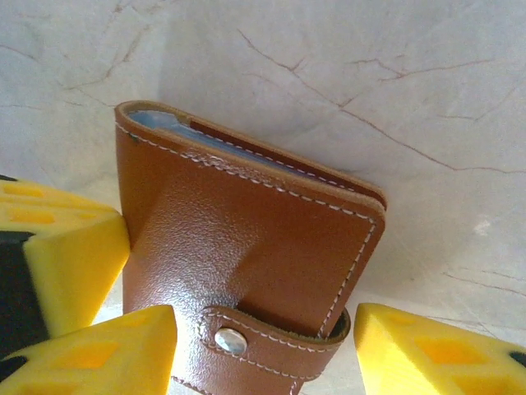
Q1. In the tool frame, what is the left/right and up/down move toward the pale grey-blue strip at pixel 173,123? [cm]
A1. left 2.5 centimetres and up 5.2 centimetres

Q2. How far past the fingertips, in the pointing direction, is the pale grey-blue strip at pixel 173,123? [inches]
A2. about 0.7 inches

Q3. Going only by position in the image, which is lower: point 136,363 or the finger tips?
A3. point 136,363

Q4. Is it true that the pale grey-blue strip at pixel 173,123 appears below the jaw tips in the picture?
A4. no

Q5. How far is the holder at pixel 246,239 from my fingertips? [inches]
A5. about 1.1 inches

